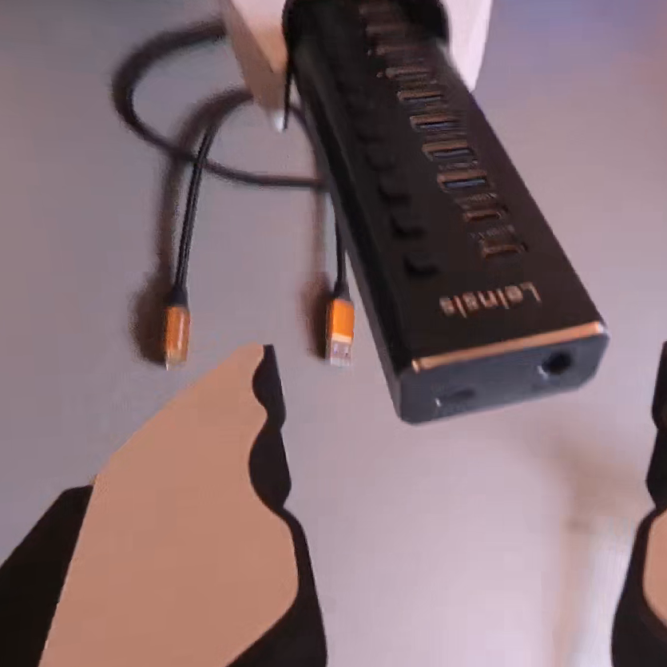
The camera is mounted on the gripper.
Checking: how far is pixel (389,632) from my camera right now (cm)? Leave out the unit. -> 27.9
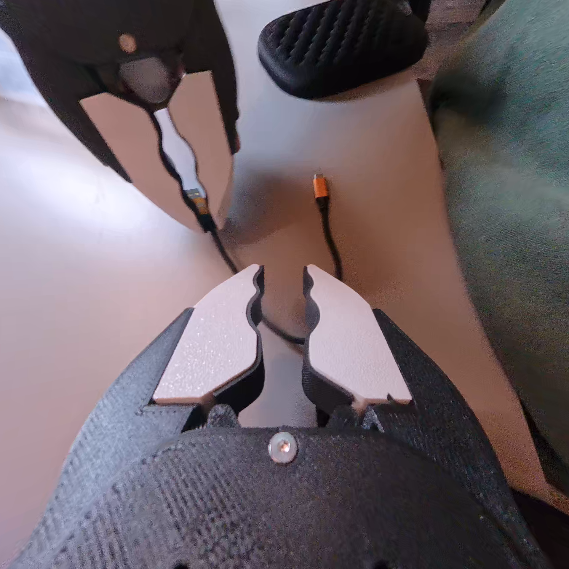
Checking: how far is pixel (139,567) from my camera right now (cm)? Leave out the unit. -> 3.6
